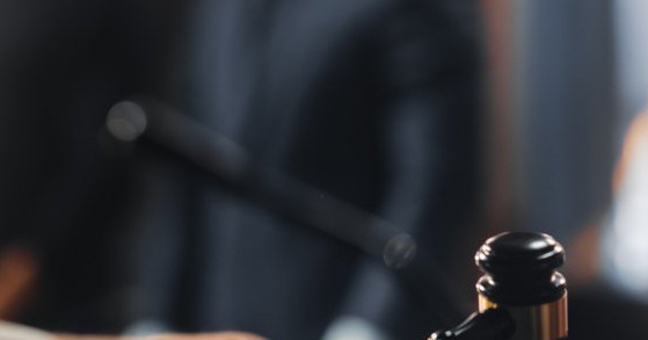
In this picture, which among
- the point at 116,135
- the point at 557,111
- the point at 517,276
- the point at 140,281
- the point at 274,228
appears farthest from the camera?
the point at 557,111

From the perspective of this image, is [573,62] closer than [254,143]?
No

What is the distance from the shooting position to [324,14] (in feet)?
7.58

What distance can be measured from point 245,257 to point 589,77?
2.95 m

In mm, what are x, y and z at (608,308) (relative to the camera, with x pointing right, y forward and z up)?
(484, 2117, -236)

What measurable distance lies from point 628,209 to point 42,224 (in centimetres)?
310

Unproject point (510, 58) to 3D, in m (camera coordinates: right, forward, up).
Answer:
(0.74, 4.90, 0.44)

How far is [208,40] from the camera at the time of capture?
2.54m

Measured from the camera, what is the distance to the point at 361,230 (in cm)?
156

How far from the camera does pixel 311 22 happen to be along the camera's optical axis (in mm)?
2314

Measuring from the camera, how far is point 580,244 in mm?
4960

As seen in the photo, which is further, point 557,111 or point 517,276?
point 557,111

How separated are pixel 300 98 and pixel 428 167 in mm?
269

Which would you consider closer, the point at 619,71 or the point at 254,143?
the point at 254,143

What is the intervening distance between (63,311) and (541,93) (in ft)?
8.92

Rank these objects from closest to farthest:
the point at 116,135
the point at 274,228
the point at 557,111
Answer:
the point at 116,135, the point at 274,228, the point at 557,111

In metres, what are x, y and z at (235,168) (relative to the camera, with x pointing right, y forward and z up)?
(-0.10, 1.43, 0.00)

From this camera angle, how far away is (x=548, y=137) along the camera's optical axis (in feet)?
16.0

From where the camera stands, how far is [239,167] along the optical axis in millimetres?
1445

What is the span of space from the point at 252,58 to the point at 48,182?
2.08ft

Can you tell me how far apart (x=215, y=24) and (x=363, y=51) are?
0.40 m

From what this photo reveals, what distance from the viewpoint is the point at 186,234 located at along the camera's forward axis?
246 cm

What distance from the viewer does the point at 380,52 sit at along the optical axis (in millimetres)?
2254
